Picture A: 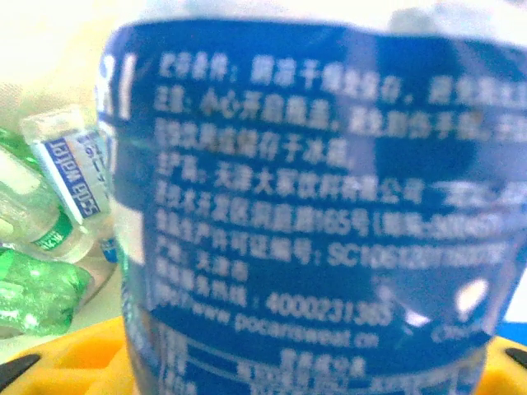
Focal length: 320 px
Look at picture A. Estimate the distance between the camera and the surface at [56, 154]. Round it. 28 cm
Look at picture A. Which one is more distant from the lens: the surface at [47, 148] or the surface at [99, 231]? The surface at [99, 231]
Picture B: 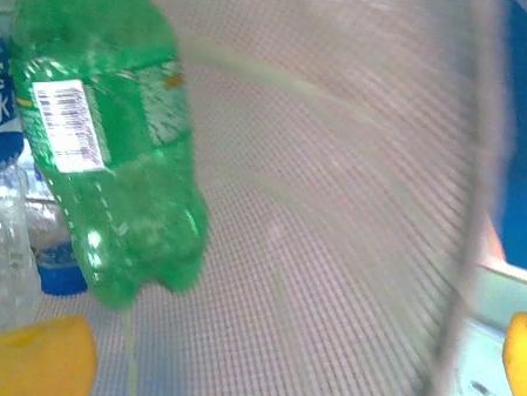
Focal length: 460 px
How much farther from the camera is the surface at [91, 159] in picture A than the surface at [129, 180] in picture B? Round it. 12 cm
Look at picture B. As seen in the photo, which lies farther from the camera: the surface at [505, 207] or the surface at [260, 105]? The surface at [505, 207]
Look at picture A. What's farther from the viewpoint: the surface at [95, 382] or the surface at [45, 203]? The surface at [45, 203]
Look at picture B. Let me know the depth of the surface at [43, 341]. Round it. 8 cm
